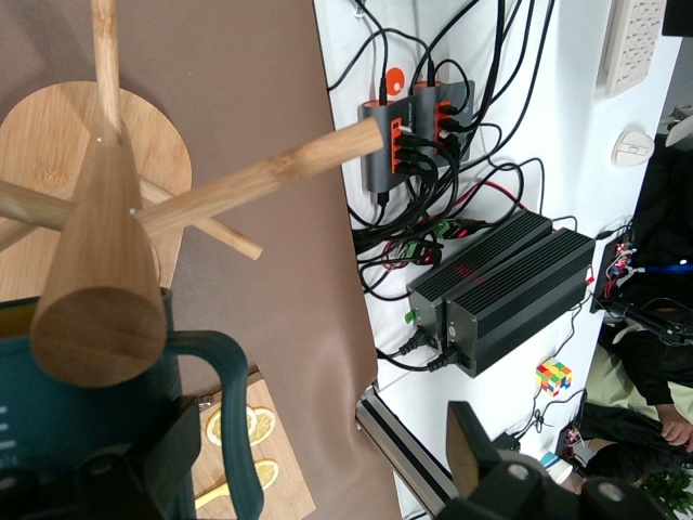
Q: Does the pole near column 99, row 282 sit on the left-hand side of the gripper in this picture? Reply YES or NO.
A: YES.
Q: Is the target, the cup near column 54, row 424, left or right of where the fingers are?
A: Left.
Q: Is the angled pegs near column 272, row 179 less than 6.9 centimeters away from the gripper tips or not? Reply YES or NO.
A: NO.
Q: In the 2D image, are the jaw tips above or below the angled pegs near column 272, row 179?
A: Below.
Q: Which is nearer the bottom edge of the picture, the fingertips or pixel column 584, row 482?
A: Pixel column 584, row 482.
